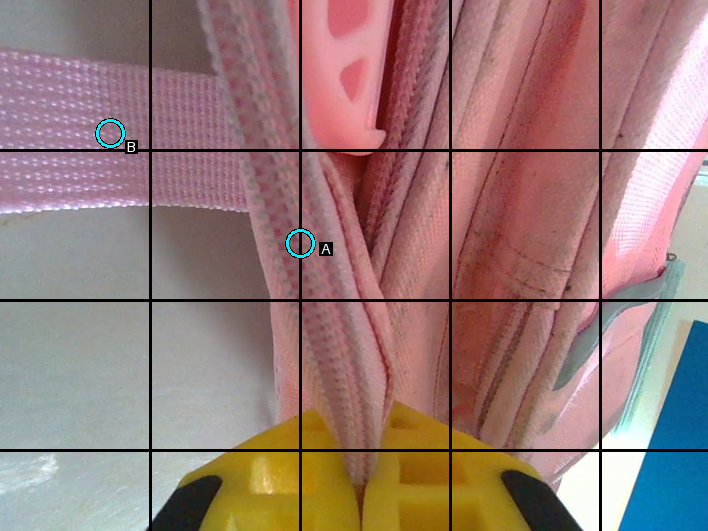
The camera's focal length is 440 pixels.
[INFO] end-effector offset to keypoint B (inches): left 1.9, up 2.3, forward 0.6
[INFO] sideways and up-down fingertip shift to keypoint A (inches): left 0.4, up 1.8
